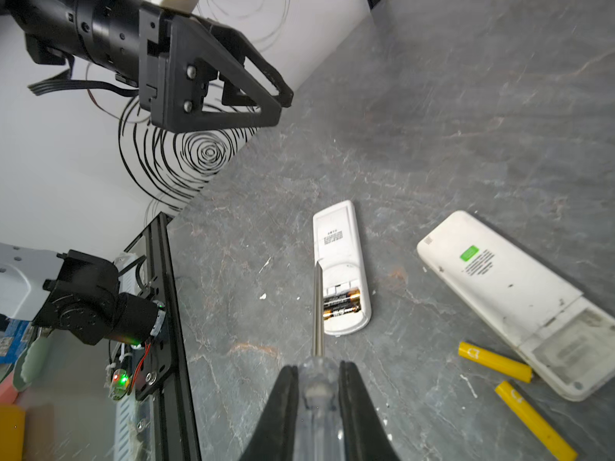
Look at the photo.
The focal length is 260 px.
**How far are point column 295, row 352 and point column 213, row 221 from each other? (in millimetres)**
311 mm

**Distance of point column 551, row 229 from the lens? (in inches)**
8.0 in

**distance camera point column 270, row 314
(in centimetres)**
31.7 cm

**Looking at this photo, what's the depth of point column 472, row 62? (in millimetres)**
341 mm

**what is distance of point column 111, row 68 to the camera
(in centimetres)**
21.3 cm

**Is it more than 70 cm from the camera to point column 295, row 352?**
nope

